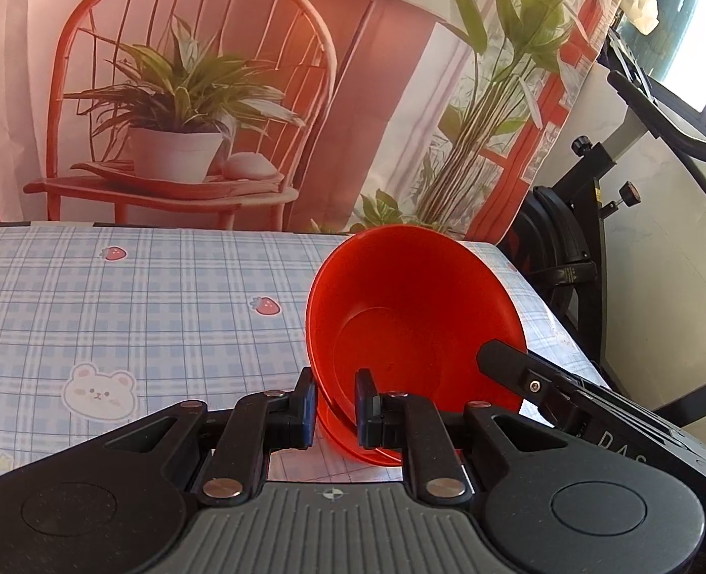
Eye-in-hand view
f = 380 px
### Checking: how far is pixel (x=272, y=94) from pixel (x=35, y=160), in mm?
~381 millimeters

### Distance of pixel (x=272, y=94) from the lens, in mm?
~481 millimeters

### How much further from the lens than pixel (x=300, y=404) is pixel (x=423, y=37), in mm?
~369 millimeters

